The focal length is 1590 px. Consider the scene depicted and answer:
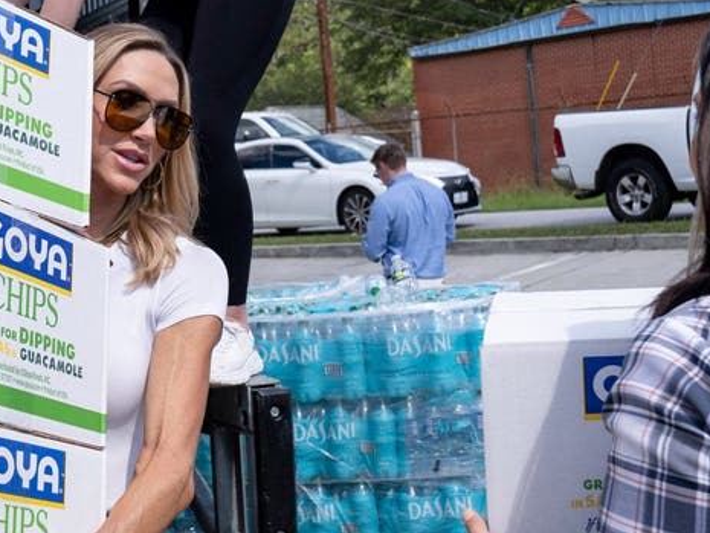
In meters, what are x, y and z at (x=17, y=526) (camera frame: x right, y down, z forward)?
(-0.48, 0.37, 2.22)

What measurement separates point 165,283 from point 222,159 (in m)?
1.15

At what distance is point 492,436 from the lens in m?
2.35

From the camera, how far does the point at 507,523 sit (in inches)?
90.8

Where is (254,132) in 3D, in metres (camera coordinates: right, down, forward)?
(-1.54, -2.04, 24.05)

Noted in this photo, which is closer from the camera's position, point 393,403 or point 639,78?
point 393,403

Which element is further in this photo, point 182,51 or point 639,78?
point 639,78

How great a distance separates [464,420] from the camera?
166 inches

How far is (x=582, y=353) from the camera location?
2.30 metres

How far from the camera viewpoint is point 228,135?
12.3 ft

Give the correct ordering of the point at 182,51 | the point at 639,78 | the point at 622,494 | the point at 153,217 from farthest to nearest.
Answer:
the point at 639,78
the point at 182,51
the point at 153,217
the point at 622,494

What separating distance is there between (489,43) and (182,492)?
123 feet

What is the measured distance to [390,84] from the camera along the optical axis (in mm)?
65055

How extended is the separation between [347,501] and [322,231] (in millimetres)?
19323

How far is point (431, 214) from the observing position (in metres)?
12.9

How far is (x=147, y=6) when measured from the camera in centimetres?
411

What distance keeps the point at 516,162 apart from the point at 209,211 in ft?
110

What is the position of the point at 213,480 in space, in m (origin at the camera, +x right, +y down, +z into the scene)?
(-0.29, 0.43, 3.19)

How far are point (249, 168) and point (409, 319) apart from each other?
19.2 m

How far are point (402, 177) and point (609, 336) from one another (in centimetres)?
1074

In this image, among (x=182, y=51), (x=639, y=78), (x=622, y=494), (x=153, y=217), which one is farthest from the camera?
(x=639, y=78)

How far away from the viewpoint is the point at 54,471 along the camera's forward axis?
2.28 meters
